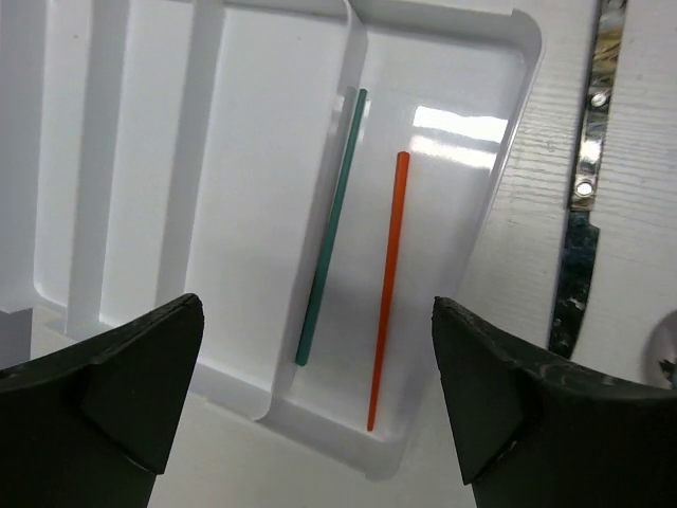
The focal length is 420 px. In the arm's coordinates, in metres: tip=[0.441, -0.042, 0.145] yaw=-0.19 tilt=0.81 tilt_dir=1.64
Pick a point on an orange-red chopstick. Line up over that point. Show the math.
Orange-red chopstick: pixel (388, 291)
Going straight down, the gripper lands at: (375, 263)
Gap right in the image ≈ 0.008 m
Gap up in the image ≈ -0.018 m
Image right, in the arm's axes = (cos(yaw), sin(yaw)) = (cos(-0.19), sin(-0.19)) = (0.982, -0.189)
Image up, in the arm's axes = (-sin(yaw), cos(yaw)) = (0.189, 0.982)
Move = gap right × image right + gap up × image up = 0.008 × (0.982, -0.189) + (-0.018) × (0.189, 0.982) = (0.004, -0.019) m
New position = tip + move = (0.441, -0.042) + (0.004, -0.019) = (0.445, -0.061) m
Distance to move = √(0.004² + (-0.019)²) = 0.019 m
Already lined up (within 0.02 m)? 0.019 < 0.02, so yes
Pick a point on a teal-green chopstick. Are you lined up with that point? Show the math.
Teal-green chopstick: pixel (332, 228)
Going straight down, the gripper lands at: (375, 263)
Gap right in the image ≈ -0.029 m
Gap up in the image ≈ 0.023 m
Image right, in the arm's axes = (cos(yaw), sin(yaw)) = (cos(-0.19), sin(-0.19)) = (0.982, -0.189)
Image up, in the arm's axes = (-sin(yaw), cos(yaw)) = (0.189, 0.982)
Move = gap right × image right + gap up × image up = -0.029 × (0.982, -0.189) + 0.023 × (0.189, 0.982) = (-0.024, 0.028) m
New position = tip + move = (0.441, -0.042) + (-0.024, 0.028) = (0.417, -0.014) m
Distance to move = √((-0.024)² + 0.028²) = 0.037 m
Lined up (within 0.02 m)? 0.037 ≥ 0.02, so no
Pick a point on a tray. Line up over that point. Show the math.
Tray: pixel (266, 65)
Going straight down, the gripper lands at: (375, 263)
Gap right in the image ≈ -0.072 m
Gap up in the image ≈ 0.130 m
Image right, in the arm's axes = (cos(yaw), sin(yaw)) = (cos(-0.19), sin(-0.19)) = (0.982, -0.189)
Image up, in the arm's axes = (-sin(yaw), cos(yaw)) = (0.189, 0.982)
Move = gap right × image right + gap up × image up = -0.072 × (0.982, -0.189) + 0.130 × (0.189, 0.982) = (-0.046, 0.141) m
New position = tip + move = (0.441, -0.042) + (-0.046, 0.141) = (0.395, 0.099) m
Distance to move = √((-0.046)² + 0.141²) = 0.148 m
Already lined up (within 0.02 m)? 0.148 ≥ 0.02, so no
